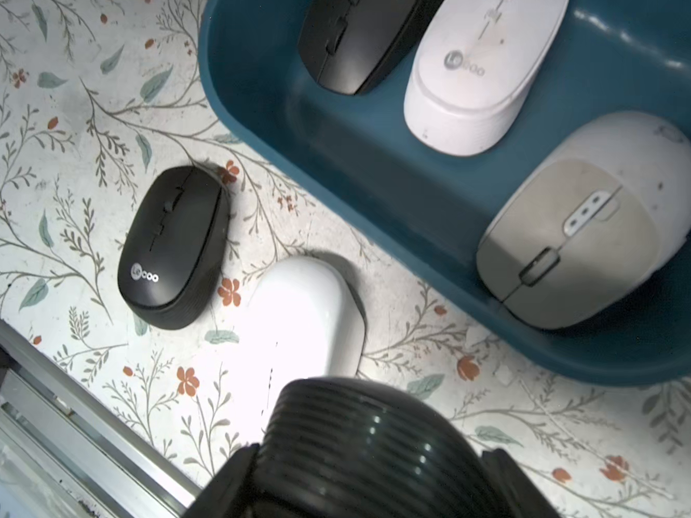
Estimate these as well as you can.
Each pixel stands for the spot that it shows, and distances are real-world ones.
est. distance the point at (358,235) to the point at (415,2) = 116 mm
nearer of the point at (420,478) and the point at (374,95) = the point at (420,478)
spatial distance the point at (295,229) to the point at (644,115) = 187 mm
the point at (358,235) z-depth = 210 mm
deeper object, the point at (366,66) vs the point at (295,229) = the point at (295,229)
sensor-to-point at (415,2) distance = 175 mm
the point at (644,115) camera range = 145 mm
